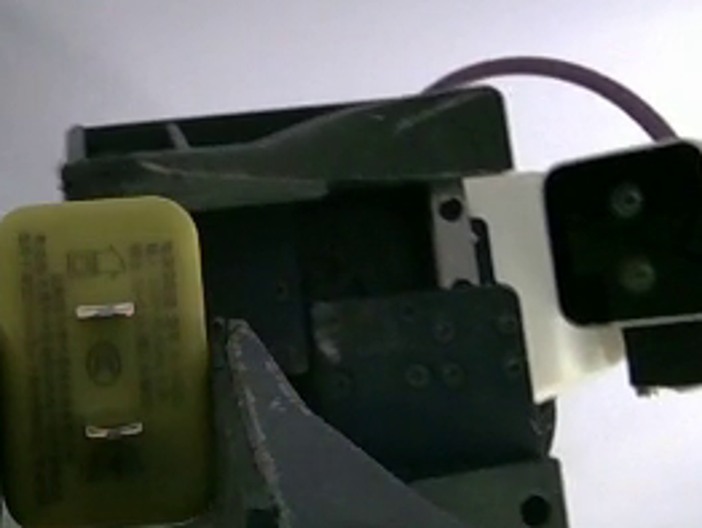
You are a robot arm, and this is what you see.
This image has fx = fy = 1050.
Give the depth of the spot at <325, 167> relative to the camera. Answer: 0.215 meters
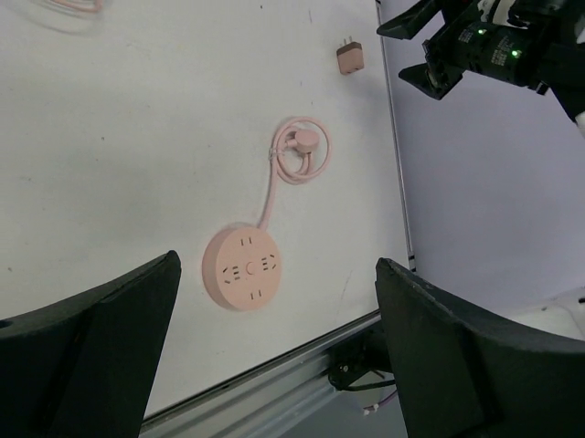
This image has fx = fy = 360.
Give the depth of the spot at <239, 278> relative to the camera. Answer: 0.418 meters
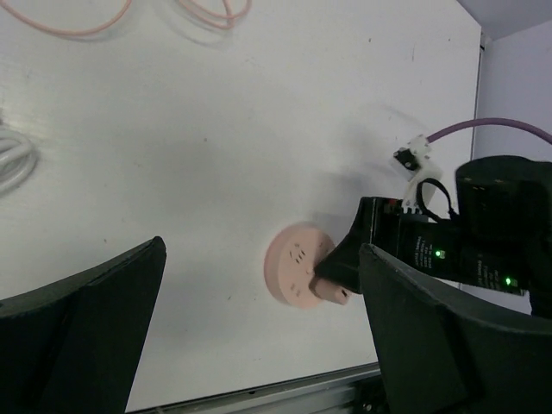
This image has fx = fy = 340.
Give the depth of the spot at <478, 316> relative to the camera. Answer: 0.071 meters
